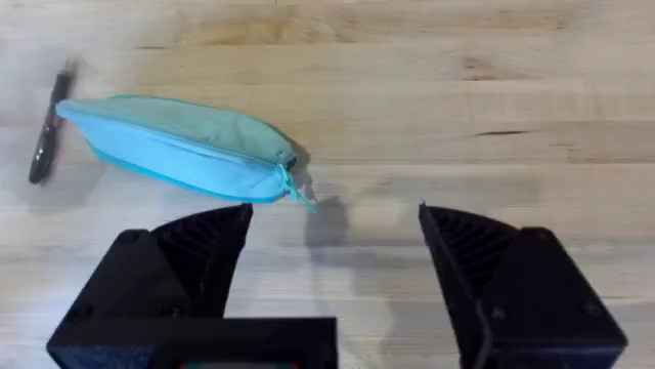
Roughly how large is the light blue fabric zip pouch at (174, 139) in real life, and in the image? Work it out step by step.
Real size ≈ 21.7 cm
Edge pixels: (56, 107), (288, 171)
Size in the image = √((288 − 56)² + (171 − 107)²) = 241 px
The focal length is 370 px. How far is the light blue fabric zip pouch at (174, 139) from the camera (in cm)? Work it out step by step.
Depth = focal length × real size / size in the image = 370 × 21.7 / 241 = 33.3 cm
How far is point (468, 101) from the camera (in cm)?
40.7
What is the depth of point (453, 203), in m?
0.40
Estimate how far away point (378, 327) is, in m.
0.40
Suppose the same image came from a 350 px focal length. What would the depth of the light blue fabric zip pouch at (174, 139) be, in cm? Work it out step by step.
Depth = focal length × real size / size in the image = 350 × 21.7 / 241 = 31.5 cm
